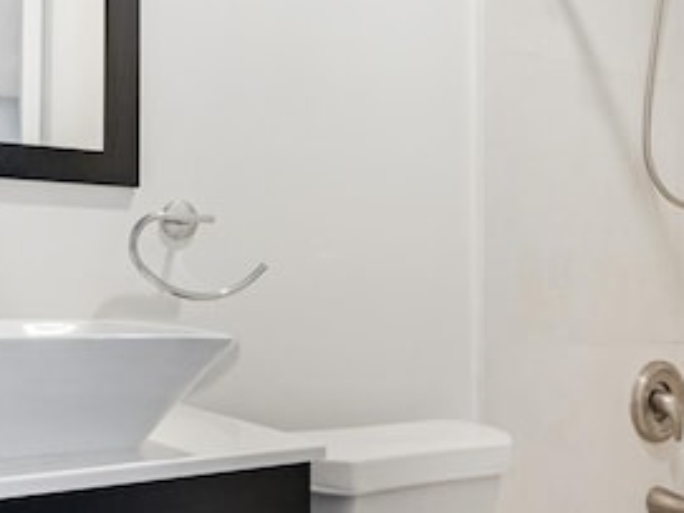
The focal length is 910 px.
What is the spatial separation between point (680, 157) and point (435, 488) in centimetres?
107

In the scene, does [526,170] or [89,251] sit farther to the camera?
[526,170]

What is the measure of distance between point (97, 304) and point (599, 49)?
1.14m

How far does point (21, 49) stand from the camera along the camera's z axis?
125 cm

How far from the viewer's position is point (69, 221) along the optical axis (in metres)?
1.27

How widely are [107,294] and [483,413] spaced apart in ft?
2.38

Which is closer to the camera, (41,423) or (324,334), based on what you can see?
(41,423)

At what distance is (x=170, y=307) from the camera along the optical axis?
4.41 ft

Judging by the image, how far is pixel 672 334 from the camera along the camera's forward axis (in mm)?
1932

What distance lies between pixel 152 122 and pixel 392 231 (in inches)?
18.1

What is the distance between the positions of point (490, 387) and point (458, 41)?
64 centimetres

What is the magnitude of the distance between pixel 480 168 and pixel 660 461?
76 cm

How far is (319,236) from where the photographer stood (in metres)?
1.50

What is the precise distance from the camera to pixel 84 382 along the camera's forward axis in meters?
0.87

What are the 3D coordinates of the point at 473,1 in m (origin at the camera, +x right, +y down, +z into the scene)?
(0.24, -0.47, 1.69)

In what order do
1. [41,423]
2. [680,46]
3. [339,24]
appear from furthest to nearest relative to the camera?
[680,46]
[339,24]
[41,423]

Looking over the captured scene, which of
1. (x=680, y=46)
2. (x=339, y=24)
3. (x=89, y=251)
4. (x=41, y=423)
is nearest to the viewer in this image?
(x=41, y=423)

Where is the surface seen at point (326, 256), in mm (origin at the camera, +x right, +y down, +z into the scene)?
(-25, 1, 1501)

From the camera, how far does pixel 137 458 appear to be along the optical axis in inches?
35.5

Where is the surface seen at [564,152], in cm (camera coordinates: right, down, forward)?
(43, -20, 177)

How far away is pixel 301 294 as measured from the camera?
4.83ft

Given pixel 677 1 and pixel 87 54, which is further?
pixel 677 1

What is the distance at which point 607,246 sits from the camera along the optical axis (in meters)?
1.83
